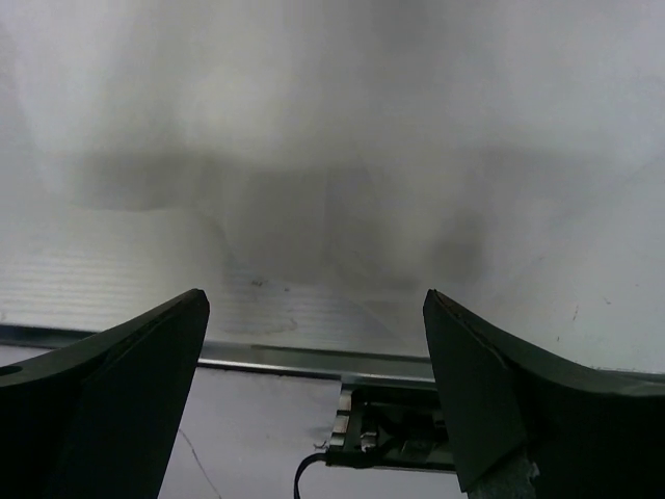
Query: Between the spot at x=104, y=369 and the spot at x=576, y=57, which is nearer the lens?
(A) the spot at x=576, y=57
(B) the spot at x=104, y=369
Result: (B)
Query: Of the spot at x=338, y=146 and the spot at x=231, y=337, which is a longer way from the camera?
(A) the spot at x=338, y=146
(B) the spot at x=231, y=337
Result: (B)
Query: Camera-wise, the spot at x=48, y=239 or the spot at x=48, y=127, which is closer?
(A) the spot at x=48, y=239
(B) the spot at x=48, y=127
Result: (B)
Query: What is the distance between the camera and the spot at x=141, y=154?
(A) 12.7 cm
(B) 8.3 cm
Result: (A)
Query: Compute the norm of the vector from the spot at x=141, y=154 to the spot at x=231, y=337.
(A) 4.4 cm
(B) 9.6 cm
(C) 20.7 cm
Result: (B)
